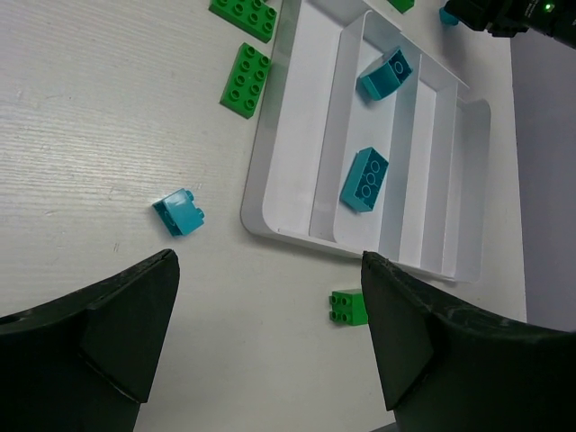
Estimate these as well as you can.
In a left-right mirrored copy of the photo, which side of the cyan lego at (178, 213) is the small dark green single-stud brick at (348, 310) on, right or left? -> left
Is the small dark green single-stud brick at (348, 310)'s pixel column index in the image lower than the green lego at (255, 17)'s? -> no
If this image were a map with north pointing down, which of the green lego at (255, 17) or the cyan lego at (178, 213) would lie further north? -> the cyan lego
